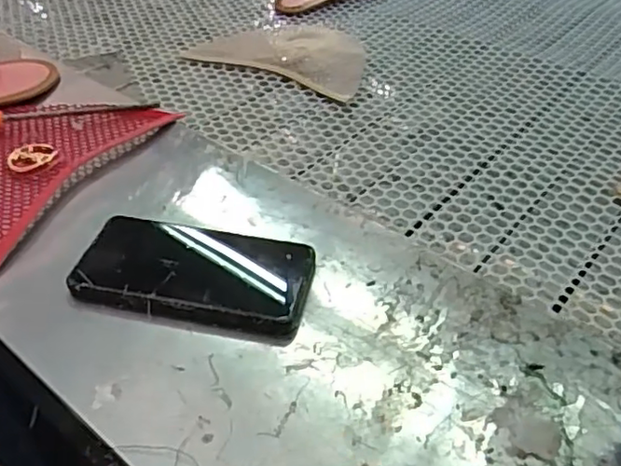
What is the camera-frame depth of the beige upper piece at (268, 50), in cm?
77.3
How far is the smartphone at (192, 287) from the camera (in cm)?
43.5
